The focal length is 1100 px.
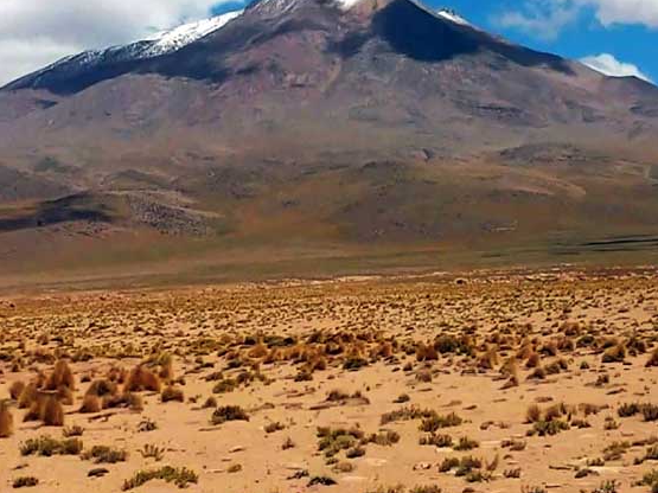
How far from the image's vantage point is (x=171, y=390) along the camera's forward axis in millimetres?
21617

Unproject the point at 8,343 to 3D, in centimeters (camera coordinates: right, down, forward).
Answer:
(-1116, 337, 3817)

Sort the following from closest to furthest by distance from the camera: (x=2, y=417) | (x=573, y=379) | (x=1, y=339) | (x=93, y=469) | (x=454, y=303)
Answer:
(x=93, y=469)
(x=2, y=417)
(x=573, y=379)
(x=1, y=339)
(x=454, y=303)

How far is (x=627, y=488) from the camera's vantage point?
12.2m

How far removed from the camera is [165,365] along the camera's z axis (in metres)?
26.1

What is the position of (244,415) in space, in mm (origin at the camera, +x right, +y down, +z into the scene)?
(-1450, 2911, 18927)

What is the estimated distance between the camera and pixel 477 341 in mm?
30135

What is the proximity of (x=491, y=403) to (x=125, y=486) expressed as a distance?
7815 mm

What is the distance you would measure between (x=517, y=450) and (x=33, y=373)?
52.0ft

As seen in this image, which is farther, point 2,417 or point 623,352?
point 623,352

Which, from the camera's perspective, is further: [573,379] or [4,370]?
[4,370]

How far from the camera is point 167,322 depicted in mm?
46556

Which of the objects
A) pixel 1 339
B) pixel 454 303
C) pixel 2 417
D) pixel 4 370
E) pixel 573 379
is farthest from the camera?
pixel 454 303

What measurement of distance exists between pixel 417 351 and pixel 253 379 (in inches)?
191

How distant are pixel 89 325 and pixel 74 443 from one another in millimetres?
31673

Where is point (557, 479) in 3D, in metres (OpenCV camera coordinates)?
(2.66, 2.71, 12.85)

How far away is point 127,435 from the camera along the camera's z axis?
17.5 meters

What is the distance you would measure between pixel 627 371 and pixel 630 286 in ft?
128

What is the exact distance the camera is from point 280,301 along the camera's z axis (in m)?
61.8

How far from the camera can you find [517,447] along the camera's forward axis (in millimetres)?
14872

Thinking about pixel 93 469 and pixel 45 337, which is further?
pixel 45 337

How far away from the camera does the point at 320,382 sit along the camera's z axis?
23560 millimetres

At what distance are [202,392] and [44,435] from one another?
5.45 metres
